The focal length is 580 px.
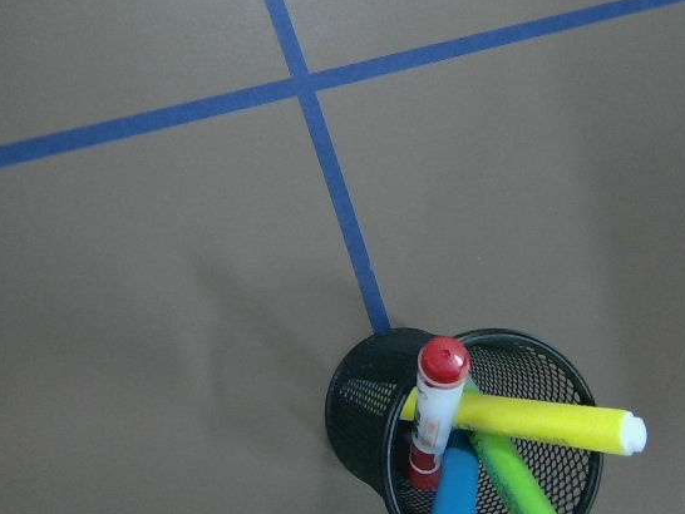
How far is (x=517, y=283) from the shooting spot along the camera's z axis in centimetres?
32.7

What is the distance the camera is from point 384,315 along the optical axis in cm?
30.5

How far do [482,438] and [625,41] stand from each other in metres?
0.271

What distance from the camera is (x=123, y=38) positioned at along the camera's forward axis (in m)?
0.282

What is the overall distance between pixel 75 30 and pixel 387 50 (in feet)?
0.519

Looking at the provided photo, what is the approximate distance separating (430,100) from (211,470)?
0.736ft

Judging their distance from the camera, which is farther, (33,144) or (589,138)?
(589,138)

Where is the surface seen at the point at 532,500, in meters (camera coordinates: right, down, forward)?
(0.065, 0.083, 0.198)

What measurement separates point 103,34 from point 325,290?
0.546 ft

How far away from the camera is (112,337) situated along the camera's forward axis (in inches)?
10.64

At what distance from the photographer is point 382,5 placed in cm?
31.8

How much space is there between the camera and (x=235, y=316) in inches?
11.24

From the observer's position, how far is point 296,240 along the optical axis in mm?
296

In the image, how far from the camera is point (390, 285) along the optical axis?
307 millimetres

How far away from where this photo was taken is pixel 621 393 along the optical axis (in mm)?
339

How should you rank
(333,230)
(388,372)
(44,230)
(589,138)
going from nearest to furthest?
(388,372), (44,230), (333,230), (589,138)

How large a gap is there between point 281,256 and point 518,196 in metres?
0.141

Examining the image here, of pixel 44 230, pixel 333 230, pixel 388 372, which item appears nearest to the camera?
pixel 388 372

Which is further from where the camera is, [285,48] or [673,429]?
[673,429]

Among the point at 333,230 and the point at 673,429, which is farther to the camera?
the point at 673,429

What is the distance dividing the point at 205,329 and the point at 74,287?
6.3 centimetres

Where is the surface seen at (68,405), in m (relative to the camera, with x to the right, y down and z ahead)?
(-0.125, 0.068, 0.263)

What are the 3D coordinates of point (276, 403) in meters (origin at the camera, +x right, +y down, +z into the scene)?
(-0.033, 0.073, 0.287)
